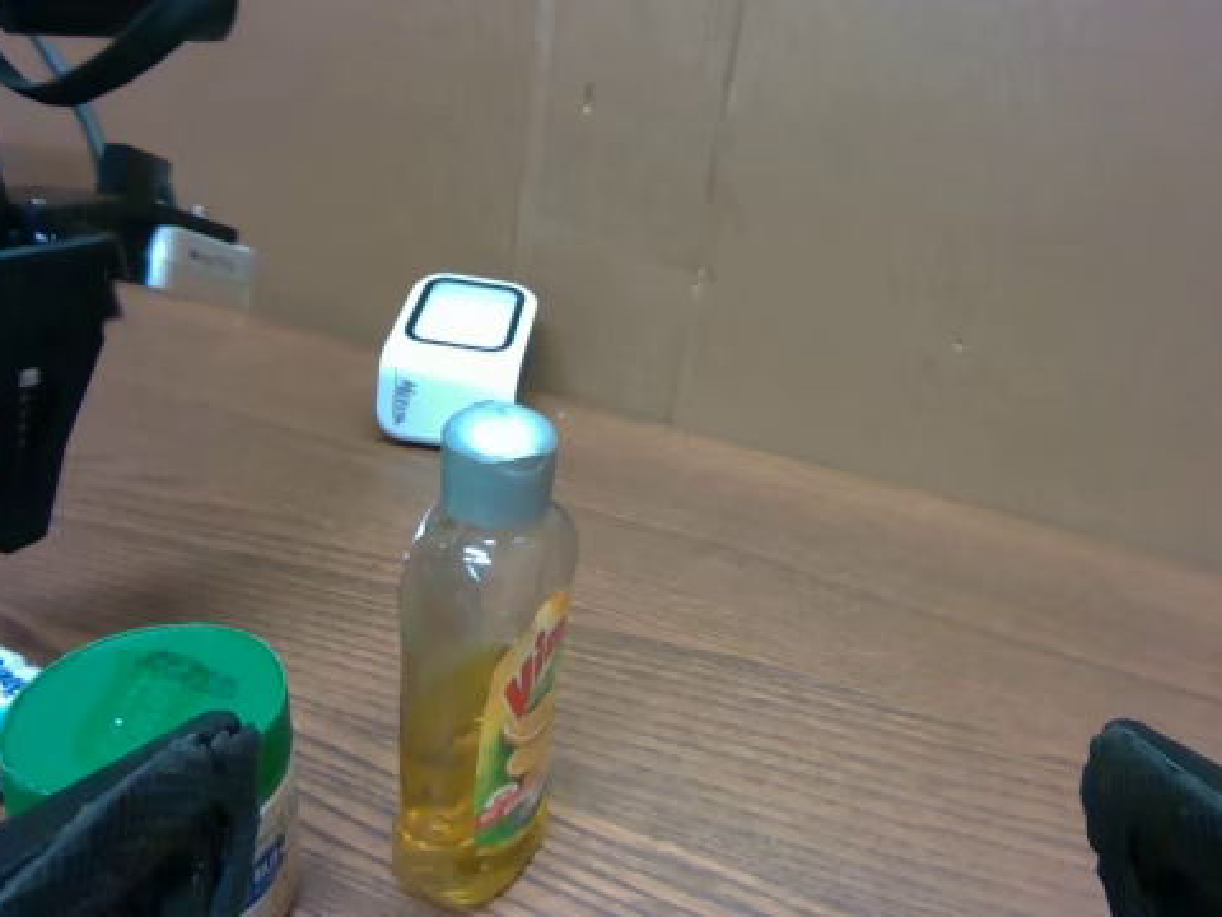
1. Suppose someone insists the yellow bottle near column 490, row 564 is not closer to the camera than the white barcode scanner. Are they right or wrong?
Wrong
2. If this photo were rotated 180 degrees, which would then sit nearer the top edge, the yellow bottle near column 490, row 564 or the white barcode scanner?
The yellow bottle
